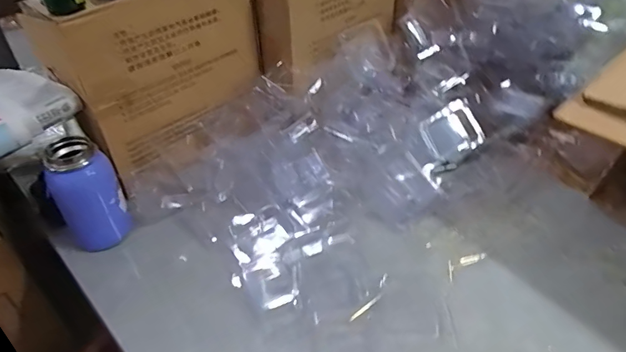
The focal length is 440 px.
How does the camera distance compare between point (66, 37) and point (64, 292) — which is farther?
point (64, 292)

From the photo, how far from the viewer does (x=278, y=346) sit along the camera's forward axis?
0.477 meters

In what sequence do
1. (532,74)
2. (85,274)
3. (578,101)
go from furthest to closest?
(532,74) > (85,274) > (578,101)

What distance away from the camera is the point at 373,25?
0.812 m

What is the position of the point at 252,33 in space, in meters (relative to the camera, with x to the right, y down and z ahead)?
(-0.096, -0.228, 0.707)

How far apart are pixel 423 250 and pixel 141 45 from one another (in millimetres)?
459

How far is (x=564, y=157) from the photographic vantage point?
0.707 meters

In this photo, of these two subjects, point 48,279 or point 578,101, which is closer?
point 578,101

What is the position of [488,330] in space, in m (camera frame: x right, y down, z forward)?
(0.195, 0.171, 0.490)

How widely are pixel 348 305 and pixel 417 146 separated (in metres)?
0.356

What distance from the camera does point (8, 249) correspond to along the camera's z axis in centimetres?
64.0

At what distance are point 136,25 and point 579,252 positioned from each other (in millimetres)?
640

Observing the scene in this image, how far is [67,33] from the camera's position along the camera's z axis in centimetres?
52.3

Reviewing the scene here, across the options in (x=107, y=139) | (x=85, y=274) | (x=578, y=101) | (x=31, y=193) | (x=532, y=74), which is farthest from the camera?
(x=532, y=74)

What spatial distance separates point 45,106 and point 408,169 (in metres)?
0.498

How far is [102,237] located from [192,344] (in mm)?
198

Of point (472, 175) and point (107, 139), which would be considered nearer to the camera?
point (107, 139)

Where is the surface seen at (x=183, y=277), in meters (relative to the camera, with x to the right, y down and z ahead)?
(-0.165, 0.129, 0.561)

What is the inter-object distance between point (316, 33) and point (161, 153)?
313mm

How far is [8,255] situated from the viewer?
64.6 centimetres

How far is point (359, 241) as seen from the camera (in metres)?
0.577

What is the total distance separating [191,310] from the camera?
1.737 ft

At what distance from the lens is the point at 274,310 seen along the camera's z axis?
0.515 m
